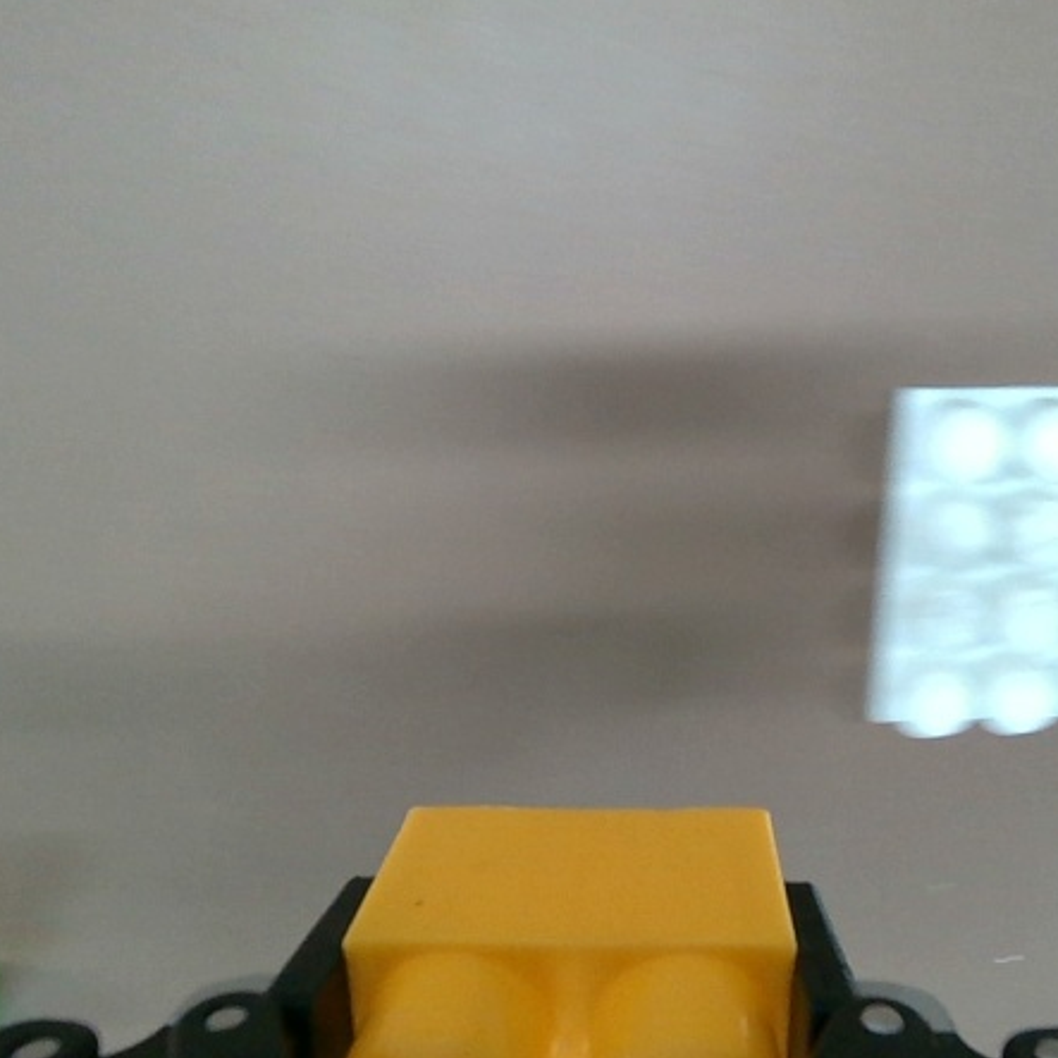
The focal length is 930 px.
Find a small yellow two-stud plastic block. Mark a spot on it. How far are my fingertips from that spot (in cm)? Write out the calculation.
Where the fingertips would meet: at (582, 921), depth ≈ 16.4 cm
Small yellow two-stud plastic block: at (562, 966), depth ≈ 12.4 cm
Forward = object depth - fingertip depth = 12.4 - 16.4 = -4.0 cm
Right of the fingertips ≈ 0.0 cm
Down from the fingertips ≈ -0.9 cm
Distance = sqrt(forward^2 + right^2 + down^2) = sqrt((-4.0)^2 + 0.0^2 + (-0.9)^2) = 4.1 cm
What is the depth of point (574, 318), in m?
0.30
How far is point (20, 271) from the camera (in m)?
0.29
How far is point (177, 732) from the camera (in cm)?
34.9
